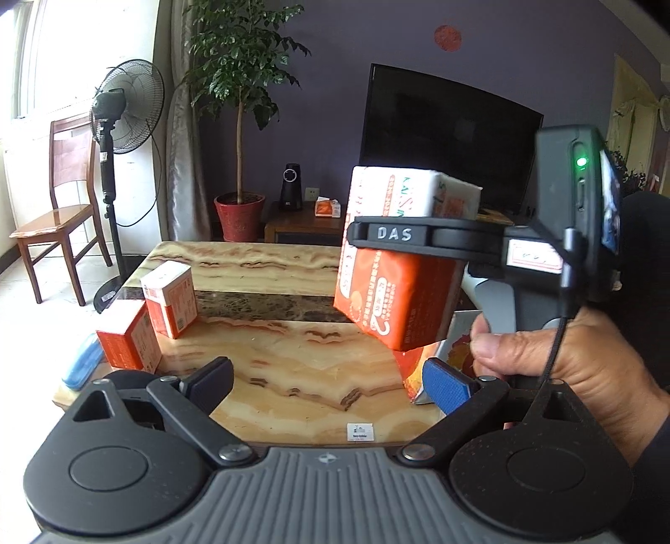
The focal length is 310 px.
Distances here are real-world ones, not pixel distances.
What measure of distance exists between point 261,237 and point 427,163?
38.28 inches

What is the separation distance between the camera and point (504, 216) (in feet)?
5.462

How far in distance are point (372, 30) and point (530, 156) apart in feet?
3.940

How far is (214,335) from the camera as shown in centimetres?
63.4

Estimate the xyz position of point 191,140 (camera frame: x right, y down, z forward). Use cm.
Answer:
(-67.8, -74.3, 131.2)

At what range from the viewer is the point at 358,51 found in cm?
136.8

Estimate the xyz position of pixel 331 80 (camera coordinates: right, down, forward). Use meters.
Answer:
(0.017, -1.177, 1.459)

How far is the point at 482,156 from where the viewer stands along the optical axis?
1.482m

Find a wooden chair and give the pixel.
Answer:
[59,218]

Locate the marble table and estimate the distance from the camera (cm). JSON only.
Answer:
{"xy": [285, 360], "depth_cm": 59.9}

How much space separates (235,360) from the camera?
0.584 m

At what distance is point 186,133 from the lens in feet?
4.173

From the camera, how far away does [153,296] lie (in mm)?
559

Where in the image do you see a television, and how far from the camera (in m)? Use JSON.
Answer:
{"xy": [448, 142], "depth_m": 1.434}

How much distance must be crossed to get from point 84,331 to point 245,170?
4.112ft

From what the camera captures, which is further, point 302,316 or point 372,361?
point 302,316

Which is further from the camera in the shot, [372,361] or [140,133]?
[140,133]

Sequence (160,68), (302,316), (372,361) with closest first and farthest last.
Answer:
1. (372,361)
2. (302,316)
3. (160,68)

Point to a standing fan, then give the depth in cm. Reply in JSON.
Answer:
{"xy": [126, 109], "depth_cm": 97.5}

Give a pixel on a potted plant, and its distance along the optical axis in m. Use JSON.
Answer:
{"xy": [239, 209], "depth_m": 1.436}

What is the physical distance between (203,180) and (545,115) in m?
2.330

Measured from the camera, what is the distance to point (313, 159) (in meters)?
1.721
